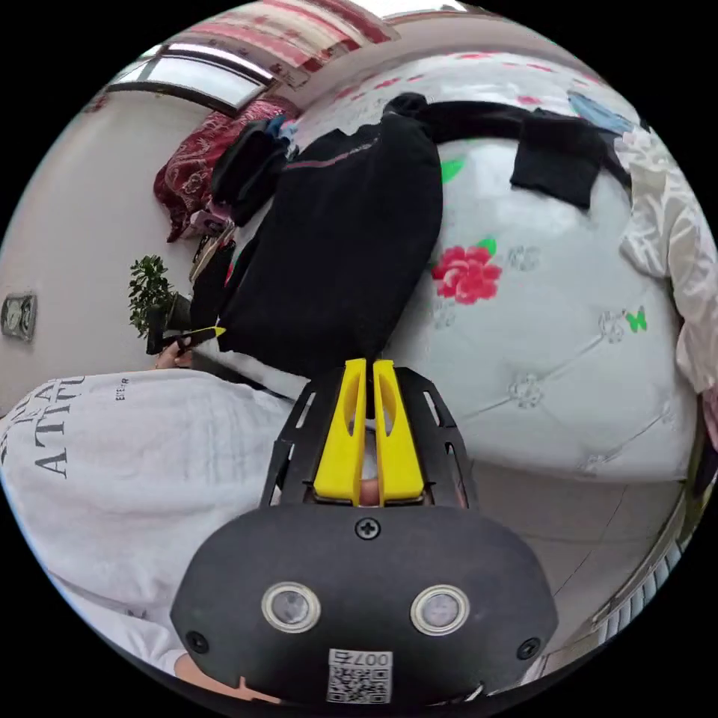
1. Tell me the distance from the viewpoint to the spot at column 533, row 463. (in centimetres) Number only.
17
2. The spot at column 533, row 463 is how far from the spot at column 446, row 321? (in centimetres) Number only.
19
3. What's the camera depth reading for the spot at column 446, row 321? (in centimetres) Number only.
23
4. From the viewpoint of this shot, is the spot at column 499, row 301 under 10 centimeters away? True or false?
false
